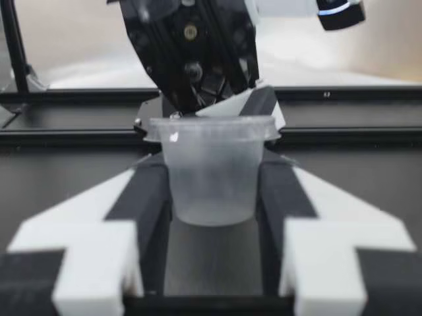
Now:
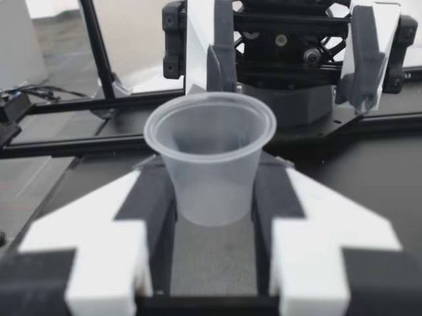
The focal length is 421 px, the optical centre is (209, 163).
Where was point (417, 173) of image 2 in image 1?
[327, 183]
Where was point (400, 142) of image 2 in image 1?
[314, 153]
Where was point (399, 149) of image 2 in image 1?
[312, 160]
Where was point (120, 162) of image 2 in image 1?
[24, 158]
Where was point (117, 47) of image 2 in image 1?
[36, 39]
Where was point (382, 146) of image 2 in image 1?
[297, 156]
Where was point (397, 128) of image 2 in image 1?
[312, 141]
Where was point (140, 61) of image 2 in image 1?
[61, 57]
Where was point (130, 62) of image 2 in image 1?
[49, 57]
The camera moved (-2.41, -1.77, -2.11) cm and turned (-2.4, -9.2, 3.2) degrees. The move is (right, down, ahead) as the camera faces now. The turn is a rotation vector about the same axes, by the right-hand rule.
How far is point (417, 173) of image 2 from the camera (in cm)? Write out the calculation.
Match in image 1: (327, 183)
Lens distortion: small
Without the rotation = (327, 183) rotated by (2.4, 9.2, -3.2) degrees = (404, 157)
Parallax in y = 157 - 173 = -16 px
Pixels from centre = 157 - 163 = -6 px
Depth = (focal length * move down - pixels from centre * move ahead) / parallax = (421 * (-1.77) - (-6) * (-2.11)) / (-16) = (-745.17 - 12.66) / (-16) = -757.83 / (-16) = 47.4 cm
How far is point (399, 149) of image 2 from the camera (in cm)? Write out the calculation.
Match in image 1: (312, 160)
Lens distortion: small
Without the rotation = (312, 160) rotated by (2.4, 9.2, -3.2) degrees = (387, 134)
Parallax in y = 134 - 149 = -15 px
Pixels from centre = 134 - 163 = -29 px
Depth = (focal length * move down - pixels from centre * move ahead) / parallax = (421 * (-1.77) - (-29) * (-2.11)) / (-15) = (-745.17 - 61.19) / (-15) = -806.36 / (-15) = 53.8 cm
